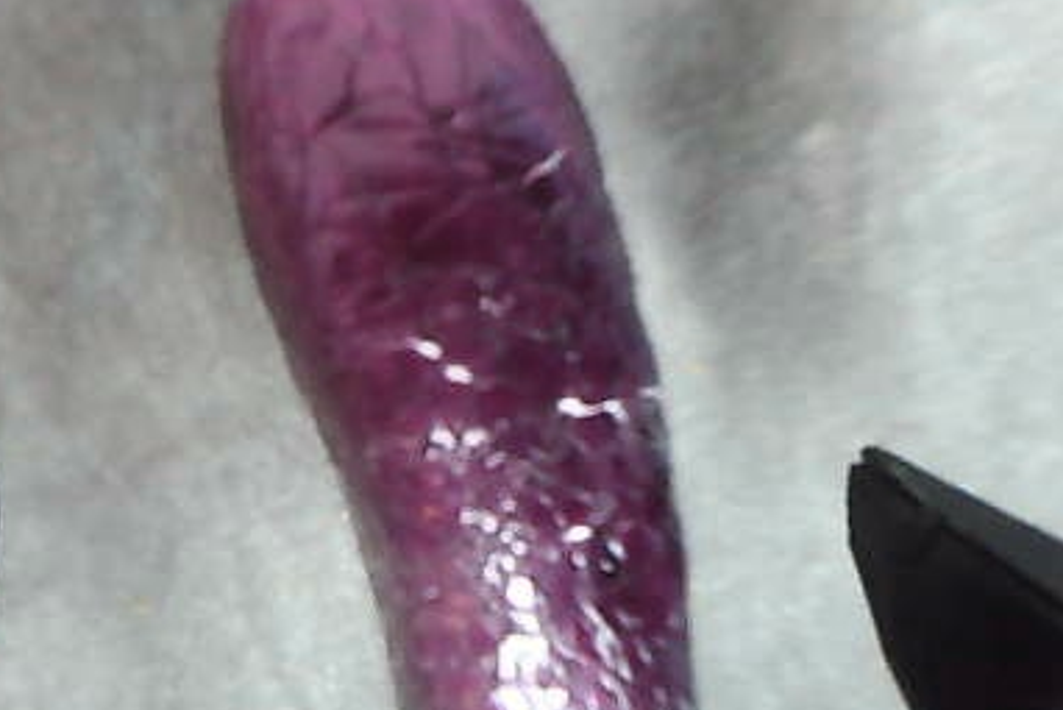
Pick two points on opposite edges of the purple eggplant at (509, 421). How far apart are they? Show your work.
Real size ≈ 3.5 cm
Edge pixels: (340, 469), (656, 381)
Size in the image = √((656 − 340)² + (469 − 381)²) = 328 px
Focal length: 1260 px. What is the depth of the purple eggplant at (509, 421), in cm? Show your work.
Distance = focal length × real size / size in the image = 1260 × 3.5 / 328 = 13.4 cm
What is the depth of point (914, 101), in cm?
17.8
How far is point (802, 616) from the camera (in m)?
0.176
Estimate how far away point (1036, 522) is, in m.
0.184
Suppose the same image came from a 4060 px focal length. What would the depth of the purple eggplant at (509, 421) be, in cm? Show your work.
Distance = focal length × real size / size in the image = 4060 × 3.5 / 328 = 43.3 cm
